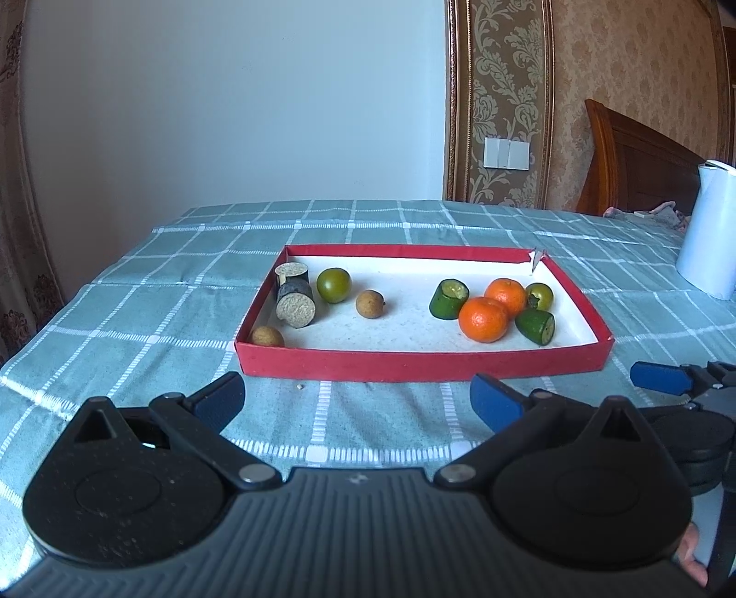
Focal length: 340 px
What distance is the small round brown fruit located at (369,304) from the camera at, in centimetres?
30.4 cm.
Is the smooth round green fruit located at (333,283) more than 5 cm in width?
No.
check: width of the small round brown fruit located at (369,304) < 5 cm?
Yes.
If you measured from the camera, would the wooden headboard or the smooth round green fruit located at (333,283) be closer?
The smooth round green fruit.
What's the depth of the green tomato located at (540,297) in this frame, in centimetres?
30.3 cm.
